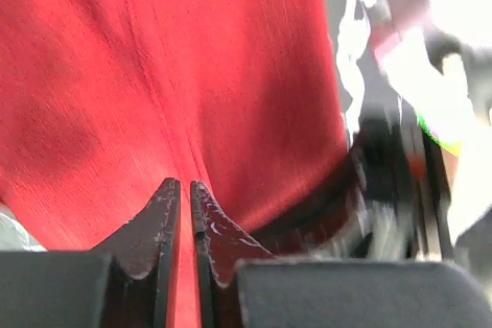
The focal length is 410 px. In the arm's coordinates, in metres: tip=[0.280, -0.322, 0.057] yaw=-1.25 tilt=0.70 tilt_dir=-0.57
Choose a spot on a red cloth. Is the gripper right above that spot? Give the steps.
Red cloth: at (90, 62)
Where the gripper would land: (133, 142)
Error right in the image ≈ -0.016 m
Error up in the image ≈ 0.039 m
Image right, in the arm's axes = (cos(yaw), sin(yaw)) = (cos(-1.25), sin(-1.25)) = (0.315, -0.949)
Image up, in the arm's axes = (-sin(yaw), cos(yaw)) = (0.949, 0.315)
Move = error right × image right + error up × image up = -0.016 × (0.315, -0.949) + 0.039 × (0.949, 0.315) = (0.032, 0.027) m
Goal = tip + move = (0.280, -0.322) + (0.032, 0.027) = (0.312, -0.295) m
Distance to move = √(0.032² + 0.027²) = 0.042 m
Lined up (within 0.02 m)? 0.042 ≥ 0.02, so no
